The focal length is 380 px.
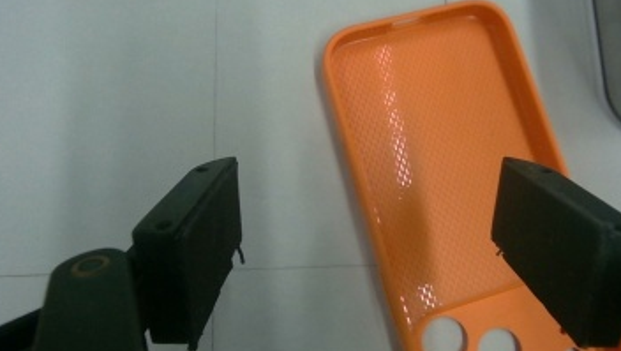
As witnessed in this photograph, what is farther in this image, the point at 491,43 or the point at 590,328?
the point at 491,43

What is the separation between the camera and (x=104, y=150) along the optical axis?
14.3cm

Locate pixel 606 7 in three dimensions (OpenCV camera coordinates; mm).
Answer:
(121, -68, 146)

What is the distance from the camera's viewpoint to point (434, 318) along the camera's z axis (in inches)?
5.44

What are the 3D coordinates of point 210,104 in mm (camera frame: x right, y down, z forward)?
(-37, -27, 146)

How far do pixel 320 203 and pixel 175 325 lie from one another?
0.08 meters

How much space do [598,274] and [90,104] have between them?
0.16 meters

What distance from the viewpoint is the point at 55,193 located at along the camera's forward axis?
0.464 ft

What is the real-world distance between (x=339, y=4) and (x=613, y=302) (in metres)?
0.13

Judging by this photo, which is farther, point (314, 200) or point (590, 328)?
point (314, 200)

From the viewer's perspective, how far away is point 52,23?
5.82 inches

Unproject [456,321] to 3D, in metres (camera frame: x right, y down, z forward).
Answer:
(0.053, 0.054, 0.139)

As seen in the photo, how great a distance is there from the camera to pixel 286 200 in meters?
0.14

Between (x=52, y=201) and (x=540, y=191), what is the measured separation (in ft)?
0.51

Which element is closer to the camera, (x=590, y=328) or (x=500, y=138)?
(x=590, y=328)

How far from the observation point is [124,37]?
0.15 metres

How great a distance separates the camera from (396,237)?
0.14 metres

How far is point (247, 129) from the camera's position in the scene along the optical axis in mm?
145

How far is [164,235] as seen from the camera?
6.6 cm

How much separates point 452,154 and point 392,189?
1.08 inches
